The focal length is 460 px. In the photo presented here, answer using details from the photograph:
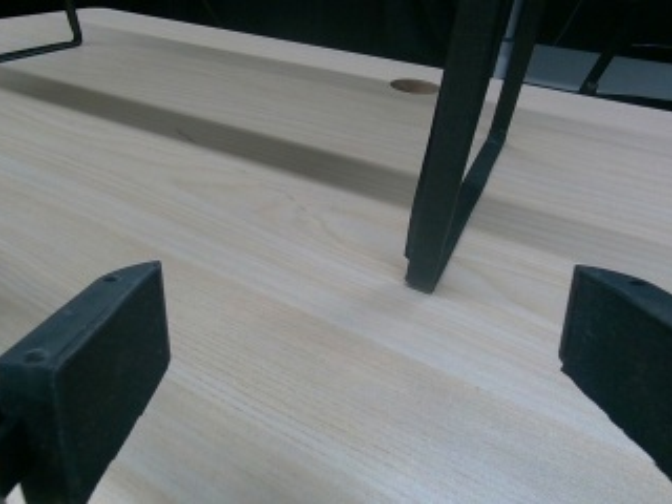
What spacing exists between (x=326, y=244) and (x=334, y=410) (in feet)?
0.130

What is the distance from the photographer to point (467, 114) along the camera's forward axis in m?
0.062

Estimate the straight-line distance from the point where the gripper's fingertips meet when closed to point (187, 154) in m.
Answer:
0.058

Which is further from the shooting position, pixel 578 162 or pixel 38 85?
pixel 38 85

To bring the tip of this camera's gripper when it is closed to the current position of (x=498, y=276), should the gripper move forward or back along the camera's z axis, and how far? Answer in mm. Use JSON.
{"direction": "back", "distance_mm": 23}

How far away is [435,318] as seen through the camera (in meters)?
0.078

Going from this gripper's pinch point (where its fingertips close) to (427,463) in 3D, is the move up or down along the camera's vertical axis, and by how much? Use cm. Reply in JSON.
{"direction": "down", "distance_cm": 2.0}

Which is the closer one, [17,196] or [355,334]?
[355,334]

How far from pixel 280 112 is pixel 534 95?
0.368 feet

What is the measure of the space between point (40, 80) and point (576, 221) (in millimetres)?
191

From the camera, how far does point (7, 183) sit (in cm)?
10.5

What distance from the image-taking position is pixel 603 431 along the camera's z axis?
62mm

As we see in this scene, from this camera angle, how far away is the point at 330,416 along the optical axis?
0.061m

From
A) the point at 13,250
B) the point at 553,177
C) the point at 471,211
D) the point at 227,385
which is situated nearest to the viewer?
the point at 227,385

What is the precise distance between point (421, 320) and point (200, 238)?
4.7cm

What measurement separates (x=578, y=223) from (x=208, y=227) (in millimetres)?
85

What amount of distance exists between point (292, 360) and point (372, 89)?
0.485 feet

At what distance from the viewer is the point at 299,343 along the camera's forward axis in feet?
0.234

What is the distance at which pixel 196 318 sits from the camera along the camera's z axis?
0.074 m

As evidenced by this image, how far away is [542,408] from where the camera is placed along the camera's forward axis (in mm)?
65

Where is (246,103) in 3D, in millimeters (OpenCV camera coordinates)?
(-32, -54, 164)

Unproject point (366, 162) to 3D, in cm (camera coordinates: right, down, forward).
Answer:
(0.8, -2.5, 12.9)

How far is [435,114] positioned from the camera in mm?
64

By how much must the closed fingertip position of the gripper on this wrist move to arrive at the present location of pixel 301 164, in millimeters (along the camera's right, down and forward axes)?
(-15, -30, 12)

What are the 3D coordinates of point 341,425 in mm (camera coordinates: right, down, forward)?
(1, 23, 60)

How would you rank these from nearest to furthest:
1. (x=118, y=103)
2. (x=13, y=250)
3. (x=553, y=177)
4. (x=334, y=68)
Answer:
1. (x=13, y=250)
2. (x=553, y=177)
3. (x=118, y=103)
4. (x=334, y=68)

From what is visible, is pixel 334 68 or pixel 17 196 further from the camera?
pixel 334 68
